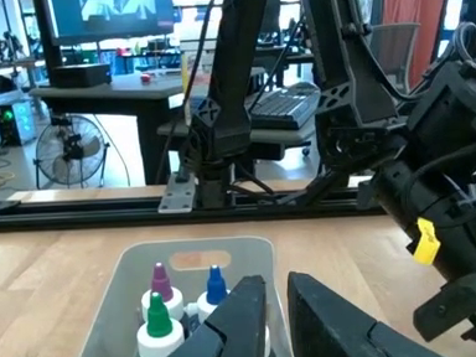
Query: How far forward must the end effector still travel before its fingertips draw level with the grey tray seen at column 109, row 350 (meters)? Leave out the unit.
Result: 0.139
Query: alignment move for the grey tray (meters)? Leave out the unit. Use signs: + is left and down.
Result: (0.100, 0.134)
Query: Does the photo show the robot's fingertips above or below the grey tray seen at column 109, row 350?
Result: above
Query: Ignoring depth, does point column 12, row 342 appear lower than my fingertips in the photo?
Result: yes
